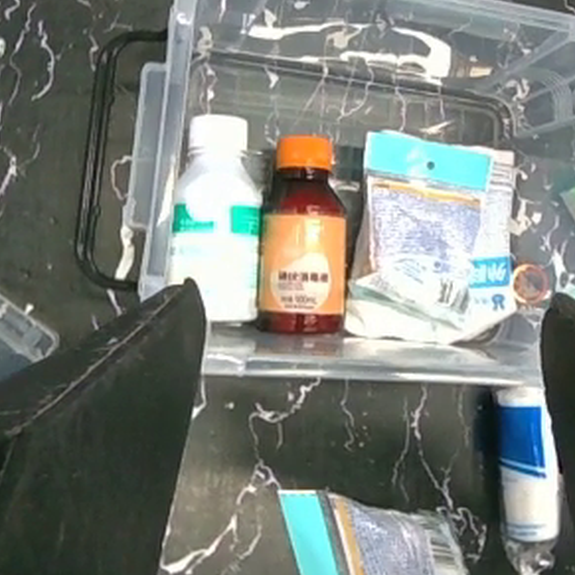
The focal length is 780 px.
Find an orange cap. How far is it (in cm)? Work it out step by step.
Location: (305, 153)
Edges: (277, 153), (330, 153)
Span in pixels = 330 - 277 = 53 px
Actual span ≈ 2.7 cm
Distance = focal length · actual span / span in pixels = 780 · 2.7 / 53 = 39.7 cm
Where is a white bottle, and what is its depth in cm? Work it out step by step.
Location: (218, 242)
Edges: (210, 316), (221, 115)
Span in pixels = √((221 - 210)² + (316 - 115)²) = 201 px
Actual span ≈ 9.7 cm
Distance = focal length · actual span / span in pixels = 780 · 9.7 / 201 = 37.6 cm
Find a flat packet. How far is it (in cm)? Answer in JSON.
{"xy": [431, 236], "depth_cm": 41.3}
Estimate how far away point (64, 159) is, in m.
0.39
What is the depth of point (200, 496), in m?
0.40
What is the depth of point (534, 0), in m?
0.48
